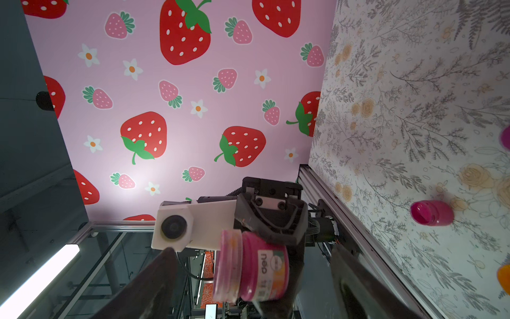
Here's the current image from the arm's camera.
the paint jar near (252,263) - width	0.038 m
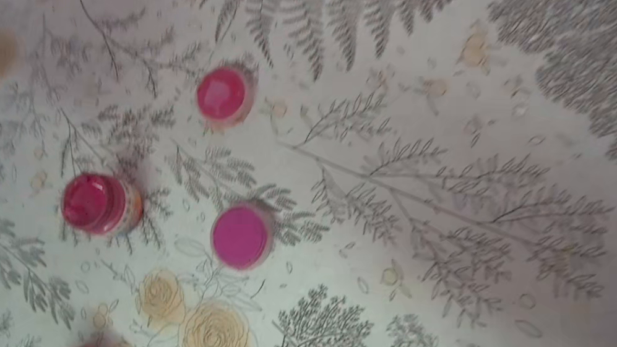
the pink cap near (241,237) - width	0.032 m
